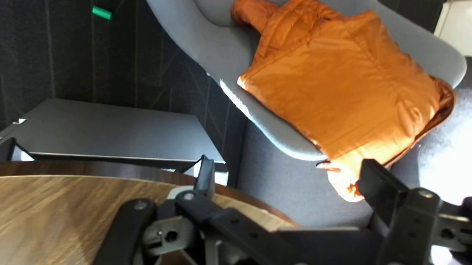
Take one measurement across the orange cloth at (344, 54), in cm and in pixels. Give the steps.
True size ≈ 28.6 cm
Opposite edges: (280, 117), (380, 21)
Size in the image = √((380 − 280)² + (117 − 21)²) = 139 px
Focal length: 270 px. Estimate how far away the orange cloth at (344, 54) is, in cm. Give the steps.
Depth = focal length × true size / size in the image = 270 × 28.6 / 139 = 55.6 cm
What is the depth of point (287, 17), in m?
0.62
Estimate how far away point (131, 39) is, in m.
1.12
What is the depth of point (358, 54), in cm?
54.5
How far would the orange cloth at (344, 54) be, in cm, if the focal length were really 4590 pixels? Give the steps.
Depth = focal length × true size / size in the image = 4590 × 28.6 / 139 = 944.4 cm
